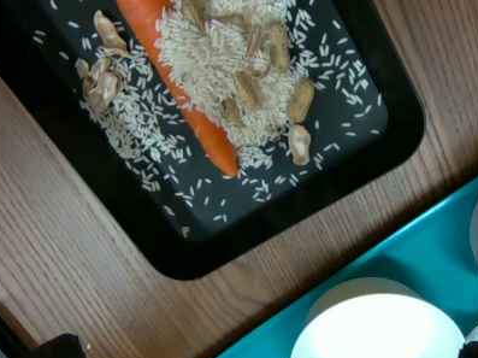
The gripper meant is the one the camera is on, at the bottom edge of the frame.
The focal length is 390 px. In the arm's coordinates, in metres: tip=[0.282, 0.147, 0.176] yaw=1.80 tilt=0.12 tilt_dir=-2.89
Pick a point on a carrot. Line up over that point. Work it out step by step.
Carrot: pixel (143, 22)
Going straight down, the gripper lands at: (272, 179)
Error right in the image ~ -0.069 m
Error up in the image ~ 0.093 m
Image right, in the arm's axes = (cos(yaw), sin(yaw)) = (cos(1.80), sin(1.80)) = (-0.227, 0.974)
Image up, in the arm's axes = (-sin(yaw), cos(yaw)) = (-0.974, -0.227)
Move = error right * image right + error up * image up = -0.069 * (-0.227, 0.974) + 0.093 * (-0.974, -0.227) = (-0.075, -0.088) m
Goal = tip + move = (0.282, 0.147) + (-0.075, -0.088) = (0.207, 0.059) m
Length of the move = sqrt((-0.075)**2 + (-0.088)**2) = 0.116 m
Lined up before moving (within 0.02 m)? 0.116 >= 0.02, so no
